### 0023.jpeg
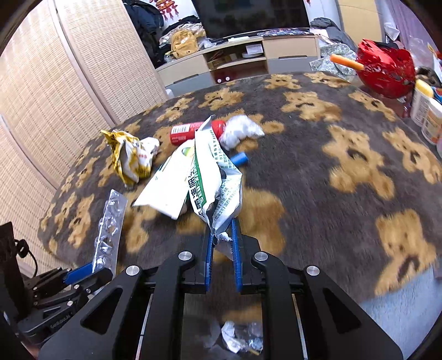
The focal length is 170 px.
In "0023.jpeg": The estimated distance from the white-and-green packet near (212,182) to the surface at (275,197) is nine centimetres.
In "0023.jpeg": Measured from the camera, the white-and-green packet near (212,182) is eleven centimetres away.
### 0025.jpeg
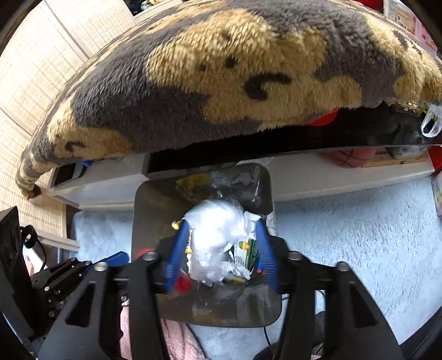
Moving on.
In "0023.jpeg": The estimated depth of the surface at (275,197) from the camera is seventeen centimetres.
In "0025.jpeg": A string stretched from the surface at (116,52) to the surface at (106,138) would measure eight centimetres.
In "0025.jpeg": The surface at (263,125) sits thirteen centimetres from the camera.
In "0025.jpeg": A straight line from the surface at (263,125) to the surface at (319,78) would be six centimetres long.
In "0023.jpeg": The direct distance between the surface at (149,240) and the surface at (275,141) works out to twenty-one centimetres.
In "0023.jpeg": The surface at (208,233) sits ten centimetres from the camera.
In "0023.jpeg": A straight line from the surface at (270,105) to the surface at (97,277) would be thirty-eight centimetres long.
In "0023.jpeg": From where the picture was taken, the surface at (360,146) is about seventeen centimetres away.
